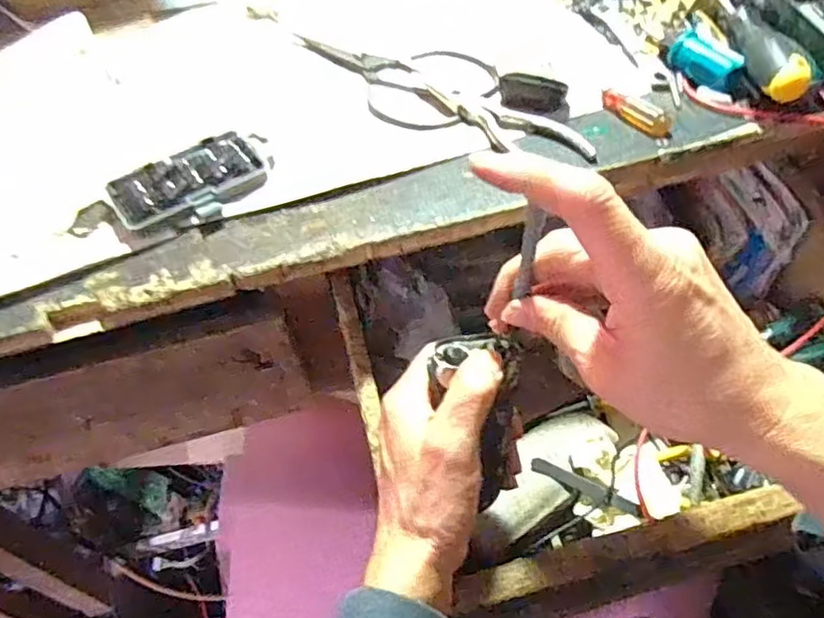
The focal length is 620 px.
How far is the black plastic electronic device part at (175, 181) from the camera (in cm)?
43.0
